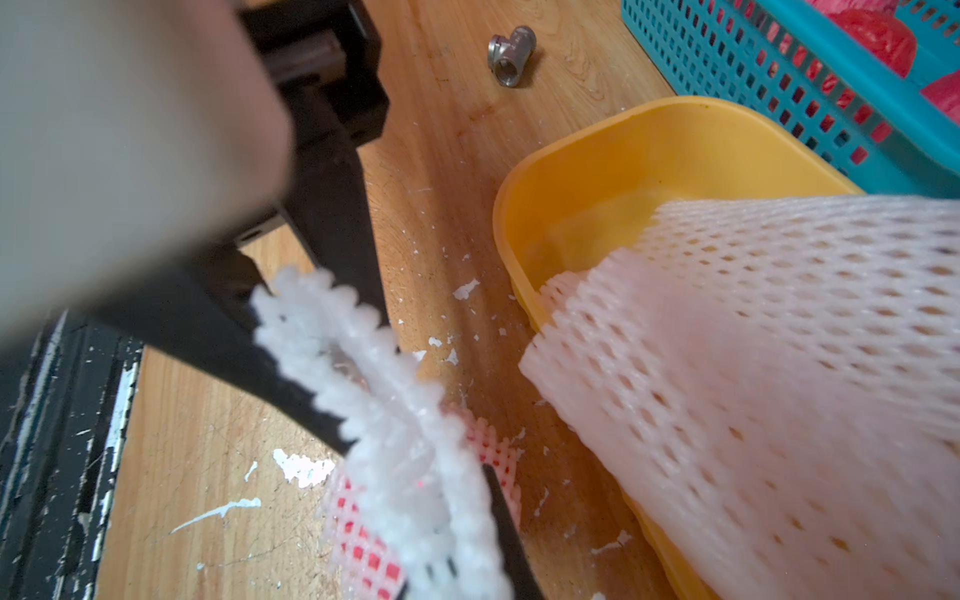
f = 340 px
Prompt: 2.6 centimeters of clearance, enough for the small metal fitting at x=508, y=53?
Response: No

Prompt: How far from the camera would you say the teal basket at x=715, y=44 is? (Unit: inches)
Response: 10.4 inches

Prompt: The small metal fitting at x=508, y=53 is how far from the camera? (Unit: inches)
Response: 13.1 inches

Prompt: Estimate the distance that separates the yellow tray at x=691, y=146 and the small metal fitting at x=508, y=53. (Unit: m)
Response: 0.202 meters

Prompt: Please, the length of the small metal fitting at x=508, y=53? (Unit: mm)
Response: 61 millimeters

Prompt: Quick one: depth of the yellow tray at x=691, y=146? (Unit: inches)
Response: 8.9 inches

